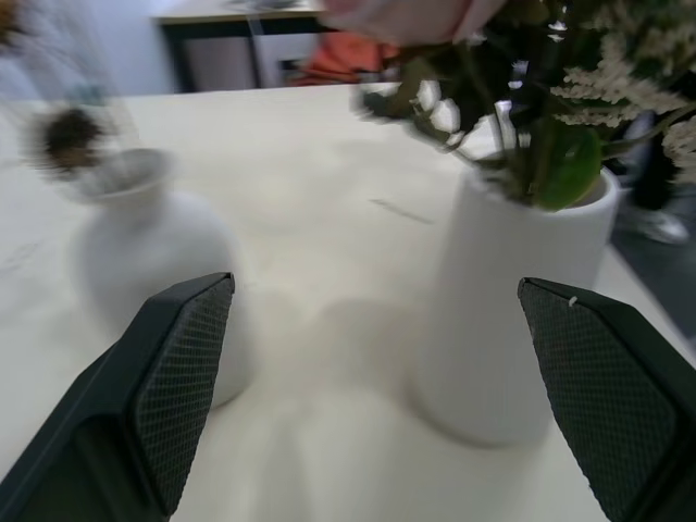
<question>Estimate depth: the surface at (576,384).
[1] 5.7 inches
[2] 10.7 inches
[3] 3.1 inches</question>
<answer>[3]</answer>
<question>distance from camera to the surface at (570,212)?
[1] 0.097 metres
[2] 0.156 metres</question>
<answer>[2]</answer>
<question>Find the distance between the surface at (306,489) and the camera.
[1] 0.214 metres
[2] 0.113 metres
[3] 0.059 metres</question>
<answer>[1]</answer>
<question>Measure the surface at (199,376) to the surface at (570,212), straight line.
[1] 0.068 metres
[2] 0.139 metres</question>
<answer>[2]</answer>
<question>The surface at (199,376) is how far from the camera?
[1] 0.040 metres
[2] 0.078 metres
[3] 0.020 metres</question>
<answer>[2]</answer>
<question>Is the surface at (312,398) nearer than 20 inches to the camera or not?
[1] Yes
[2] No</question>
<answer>[1]</answer>
